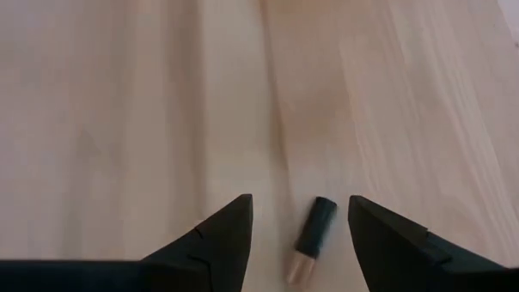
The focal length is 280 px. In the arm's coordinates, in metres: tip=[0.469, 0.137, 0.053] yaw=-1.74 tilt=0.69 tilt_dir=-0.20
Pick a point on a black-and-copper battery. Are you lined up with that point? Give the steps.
Black-and-copper battery: at (308, 245)
Spot straight below the gripper: (291, 218)
Gap right in the picture ~ 0.008 m
Gap up in the picture ~ -0.015 m
Picture right, in the arm's axes = (cos(yaw), sin(yaw)) = (cos(-1.74), sin(-1.74)) = (-0.168, -0.986)
Picture up, in the arm's axes = (-sin(yaw), cos(yaw)) = (0.986, -0.168)
Move = gap right * picture right + gap up * picture up = 0.008 * (-0.168, -0.986) + (-0.015) * (0.986, -0.168) = (-0.016, -0.005) m
Goal = tip + move = (0.469, 0.137) + (-0.016, -0.005) = (0.453, 0.132) m
Length of the move = sqrt((-0.016)**2 + (-0.005)**2) = 0.017 m
Lined up (within 0.02 m)? 0.017 < 0.02, so yes
